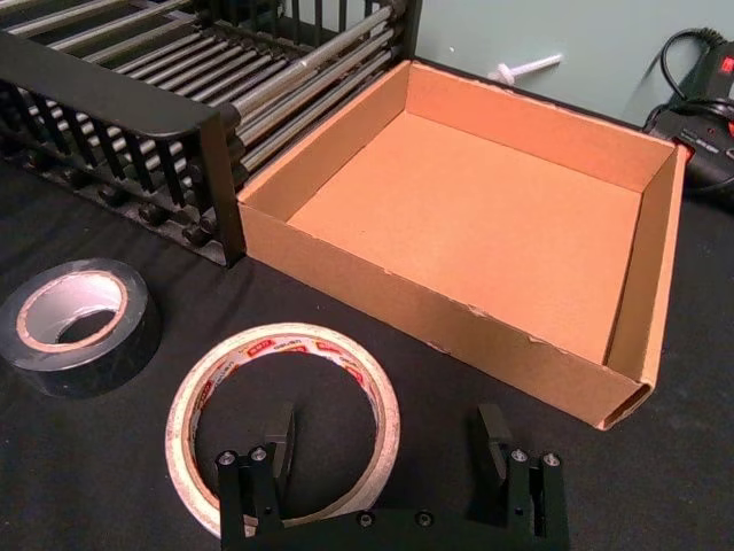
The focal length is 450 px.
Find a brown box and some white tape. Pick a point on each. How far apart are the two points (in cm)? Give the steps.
Brown box: at (435, 303), depth ≈ 19.6 cm
White tape: at (302, 343), depth ≈ 21.0 cm
Gap across the image ≈ 6.3 cm
Depth gap = 21.0 − 19.6 = 1.4 cm
Total distance = √(gap across the image² + depth gap²) = √(6.3² + 1.4²) = 6.5 cm
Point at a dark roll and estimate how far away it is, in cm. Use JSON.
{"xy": [75, 326], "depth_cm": 21.3}
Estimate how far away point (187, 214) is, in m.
0.239
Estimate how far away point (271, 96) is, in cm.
22.5
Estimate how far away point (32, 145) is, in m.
0.274
